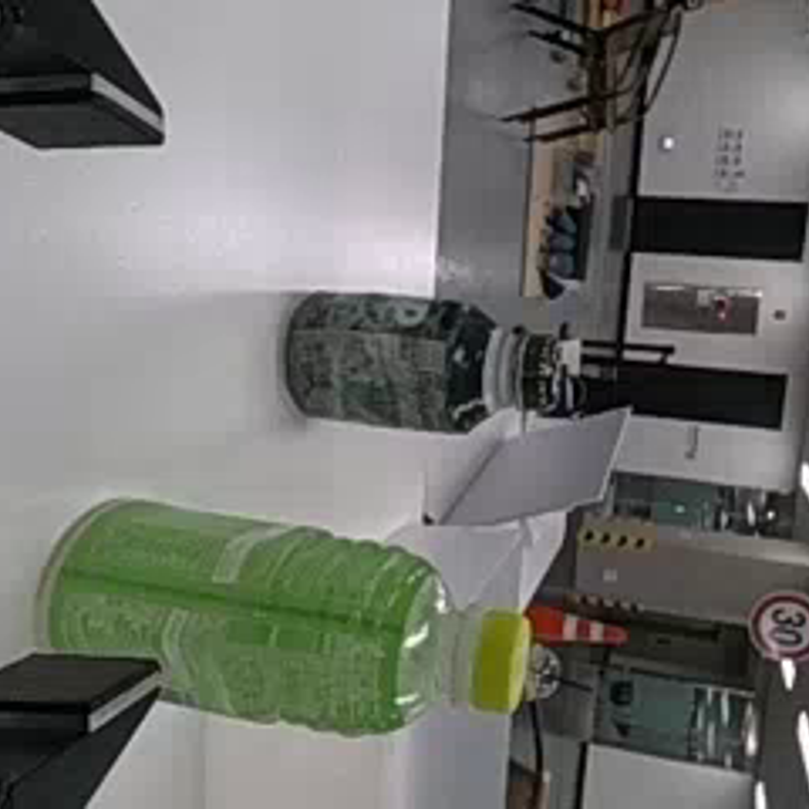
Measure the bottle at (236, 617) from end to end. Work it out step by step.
Actual size: about 15.5 cm
Opposite edges: (43, 586), (522, 663)
Apparent size = sqrt((522 - 43)^2 + (663 - 586)^2) = 485 px
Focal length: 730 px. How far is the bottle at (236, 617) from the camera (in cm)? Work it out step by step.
Depth = focal length * actual size / apparent size = 730 * 15.5 / 485 = 23.3 cm
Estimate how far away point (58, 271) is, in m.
0.230
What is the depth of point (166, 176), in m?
0.271
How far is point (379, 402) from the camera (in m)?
0.350
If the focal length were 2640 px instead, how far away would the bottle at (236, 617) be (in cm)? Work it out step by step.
Depth = focal length * actual size / apparent size = 2640 * 15.5 / 485 = 84.4 cm
